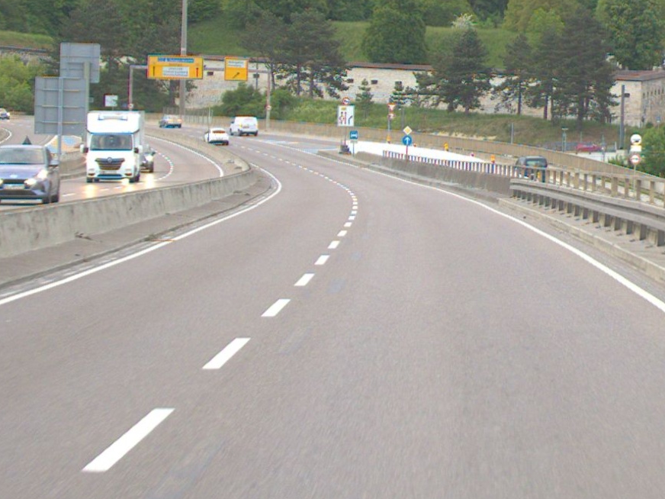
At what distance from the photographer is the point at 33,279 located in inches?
1184

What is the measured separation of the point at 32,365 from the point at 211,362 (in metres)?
1.27

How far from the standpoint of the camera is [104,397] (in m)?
16.1

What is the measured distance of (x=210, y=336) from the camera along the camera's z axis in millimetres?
21393

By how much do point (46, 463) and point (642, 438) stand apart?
10.8 ft

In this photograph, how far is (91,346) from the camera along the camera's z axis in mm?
20490

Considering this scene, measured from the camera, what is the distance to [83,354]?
19.7m

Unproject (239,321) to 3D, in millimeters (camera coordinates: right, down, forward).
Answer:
(-825, 640, 23476)

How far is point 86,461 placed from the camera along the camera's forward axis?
13009 mm

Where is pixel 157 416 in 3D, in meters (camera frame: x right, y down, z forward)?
(-1.00, 0.95, 15.09)

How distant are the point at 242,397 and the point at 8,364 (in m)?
3.21

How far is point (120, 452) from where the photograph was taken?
13.2 metres

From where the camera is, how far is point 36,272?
3130cm

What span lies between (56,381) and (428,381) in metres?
2.50

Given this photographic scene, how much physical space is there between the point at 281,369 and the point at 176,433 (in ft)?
13.3

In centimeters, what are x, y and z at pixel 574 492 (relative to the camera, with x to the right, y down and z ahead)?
(108, 107, 1163)

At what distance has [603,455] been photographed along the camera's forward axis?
1307cm
